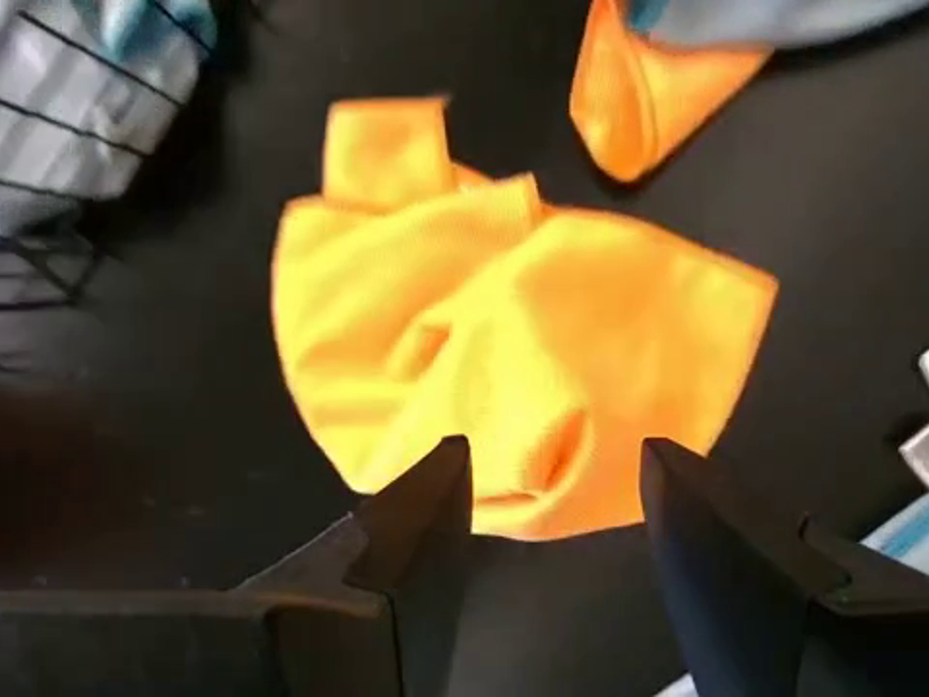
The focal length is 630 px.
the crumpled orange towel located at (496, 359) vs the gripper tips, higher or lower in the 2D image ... higher
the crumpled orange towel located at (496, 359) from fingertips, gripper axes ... left by 12 millimetres, down by 23 millimetres, forward by 116 millimetres
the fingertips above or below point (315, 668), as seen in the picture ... above
